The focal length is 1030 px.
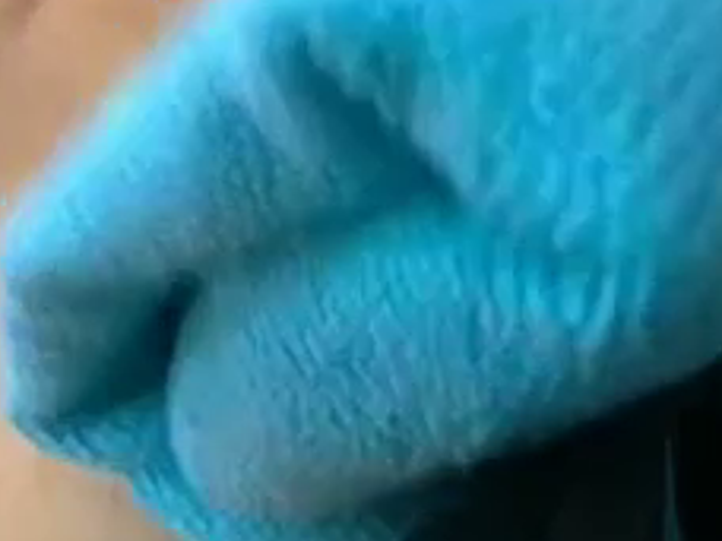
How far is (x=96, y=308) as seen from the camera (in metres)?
0.09

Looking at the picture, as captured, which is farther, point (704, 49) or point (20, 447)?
point (20, 447)

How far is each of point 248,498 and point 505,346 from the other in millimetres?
30

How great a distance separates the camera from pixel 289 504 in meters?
0.09

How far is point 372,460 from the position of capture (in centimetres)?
7.9

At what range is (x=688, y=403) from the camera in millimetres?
85

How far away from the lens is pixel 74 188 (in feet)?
0.28

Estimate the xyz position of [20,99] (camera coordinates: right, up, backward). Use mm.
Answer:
(-45, 24, -150)

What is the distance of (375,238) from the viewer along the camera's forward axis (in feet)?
0.25

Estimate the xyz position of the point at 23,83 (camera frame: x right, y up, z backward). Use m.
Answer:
(-0.045, 0.026, -0.151)

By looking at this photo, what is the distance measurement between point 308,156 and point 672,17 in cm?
2.8

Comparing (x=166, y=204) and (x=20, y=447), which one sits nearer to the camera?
(x=166, y=204)

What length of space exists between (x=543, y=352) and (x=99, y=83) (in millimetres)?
98

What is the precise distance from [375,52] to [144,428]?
1.86 inches

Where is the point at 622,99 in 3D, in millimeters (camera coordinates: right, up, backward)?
(18, 12, -69)

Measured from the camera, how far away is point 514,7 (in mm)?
70

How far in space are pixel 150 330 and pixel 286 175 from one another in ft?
0.08

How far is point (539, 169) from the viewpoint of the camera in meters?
0.07

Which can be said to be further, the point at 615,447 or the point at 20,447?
the point at 20,447

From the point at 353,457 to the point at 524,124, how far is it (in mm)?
28

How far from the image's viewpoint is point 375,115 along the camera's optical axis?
72mm
